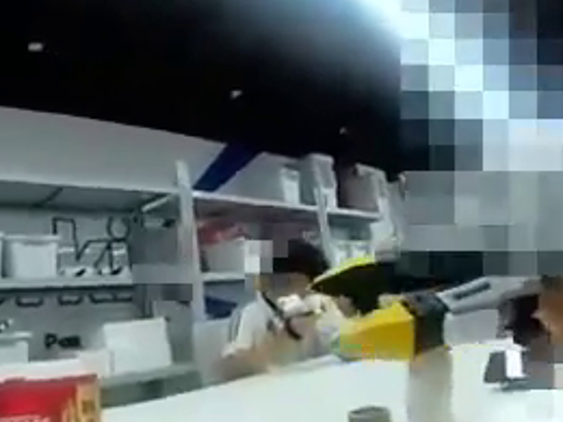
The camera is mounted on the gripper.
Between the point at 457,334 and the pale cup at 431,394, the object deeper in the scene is the pale cup at 431,394.
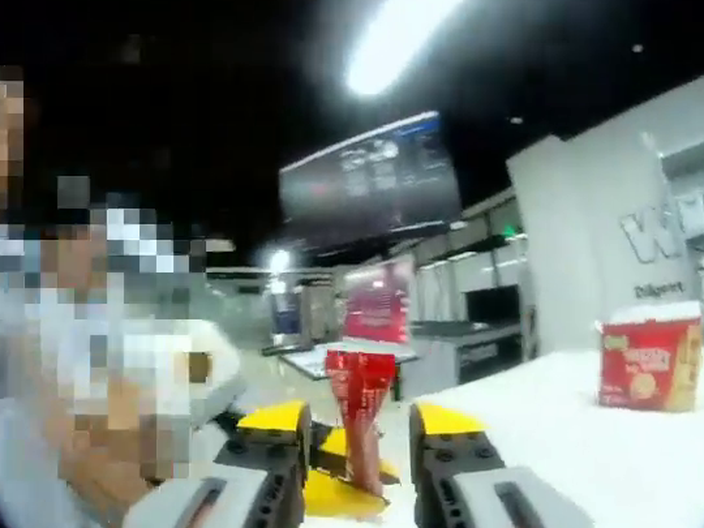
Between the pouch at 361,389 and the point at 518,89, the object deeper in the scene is the point at 518,89.
